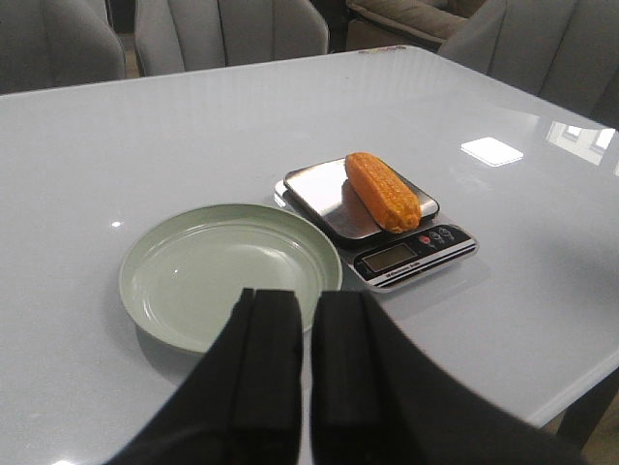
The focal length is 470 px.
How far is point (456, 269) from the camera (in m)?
0.50
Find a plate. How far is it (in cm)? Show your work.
Location: (186, 273)
Endpoints: (120, 297), (336, 251)
Apparent span = √((336 - 120)² + (297 - 251)²) = 221 px
Physical span ≈ 19.5 cm
Distance from the camera = focal length · physical span / apparent span = 470 · 19.5 / 221 = 41.5 cm
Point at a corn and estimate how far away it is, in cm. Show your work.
Location: (390, 201)
Endpoints: (365, 205), (398, 177)
Apparent span = √((398 - 365)² + (205 - 177)²) = 43 px
Physical span ≈ 4.5 cm
Distance from the camera = focal length · physical span / apparent span = 470 · 4.5 / 43 = 49.2 cm
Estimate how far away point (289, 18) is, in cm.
121.1
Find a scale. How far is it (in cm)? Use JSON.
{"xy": [390, 261], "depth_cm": 46.3}
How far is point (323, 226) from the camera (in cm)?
48.3
